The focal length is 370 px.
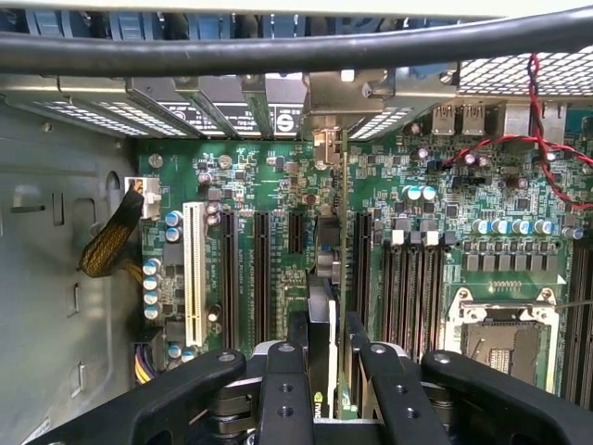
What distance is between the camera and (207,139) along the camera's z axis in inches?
8.66

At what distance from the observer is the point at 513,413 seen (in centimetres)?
8.2

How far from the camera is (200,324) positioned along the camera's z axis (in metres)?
0.218

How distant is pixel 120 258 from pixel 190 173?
2.49 inches

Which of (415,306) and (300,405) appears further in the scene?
(415,306)

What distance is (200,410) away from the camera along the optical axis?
0.306 feet

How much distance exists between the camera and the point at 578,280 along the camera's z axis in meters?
0.233

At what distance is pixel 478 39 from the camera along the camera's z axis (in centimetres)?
7.6

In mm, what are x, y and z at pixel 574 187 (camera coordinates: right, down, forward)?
(178, -25, 230)

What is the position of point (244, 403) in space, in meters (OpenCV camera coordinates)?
(-0.014, 0.048, 0.098)

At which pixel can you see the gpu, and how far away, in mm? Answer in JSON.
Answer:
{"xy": [321, 320], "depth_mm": 136}

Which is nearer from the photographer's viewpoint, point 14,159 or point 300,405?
point 300,405

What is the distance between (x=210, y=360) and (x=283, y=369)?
21 mm

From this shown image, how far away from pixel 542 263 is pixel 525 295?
0.075ft

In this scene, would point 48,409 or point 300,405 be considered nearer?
point 300,405

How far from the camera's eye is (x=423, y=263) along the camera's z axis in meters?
0.228

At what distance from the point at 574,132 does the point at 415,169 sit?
0.102 metres

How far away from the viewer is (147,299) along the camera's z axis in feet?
0.724
